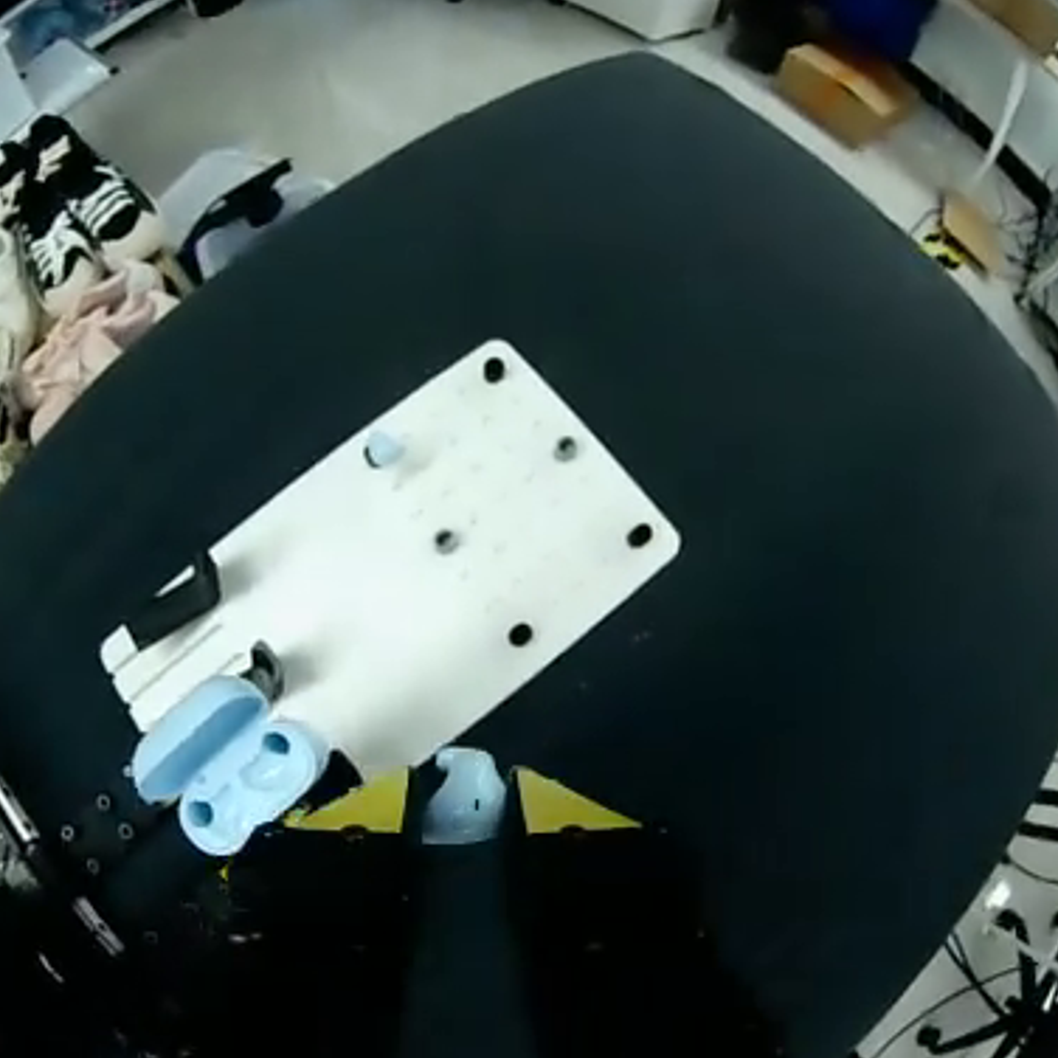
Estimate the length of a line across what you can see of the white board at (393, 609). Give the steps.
Actual size ≈ 16.0 cm
Opposite edges: (294, 485), (480, 718)
Size in the image = √((480 − 294)² + (718 − 485)²) = 298 px
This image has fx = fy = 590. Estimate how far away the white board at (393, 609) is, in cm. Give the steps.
Distance = focal length × actual size / size in the image = 590 × 16.0 / 298 = 31.7 cm
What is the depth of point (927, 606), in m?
0.299
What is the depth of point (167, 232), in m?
0.674
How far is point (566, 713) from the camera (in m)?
0.294
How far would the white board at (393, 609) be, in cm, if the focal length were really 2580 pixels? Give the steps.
Distance = focal length × actual size / size in the image = 2580 × 16.0 / 298 = 138.5 cm
